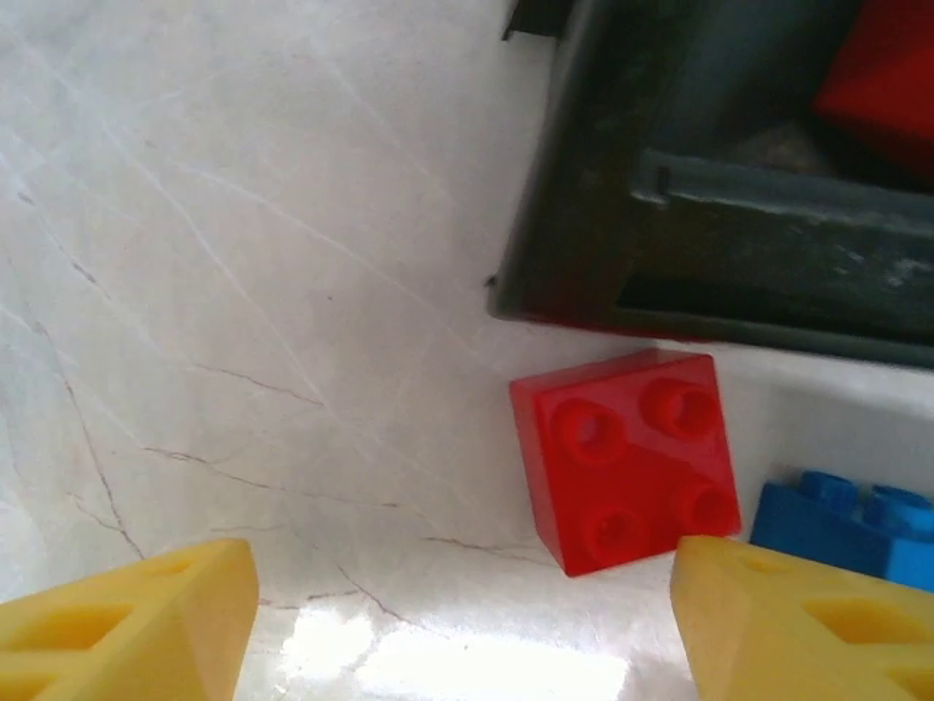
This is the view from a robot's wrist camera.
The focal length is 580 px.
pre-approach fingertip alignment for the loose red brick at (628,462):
0.027 metres to the right / 0.014 metres up
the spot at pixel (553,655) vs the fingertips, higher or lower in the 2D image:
lower
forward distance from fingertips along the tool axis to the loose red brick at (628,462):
0.009 metres
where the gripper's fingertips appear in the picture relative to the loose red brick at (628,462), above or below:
below
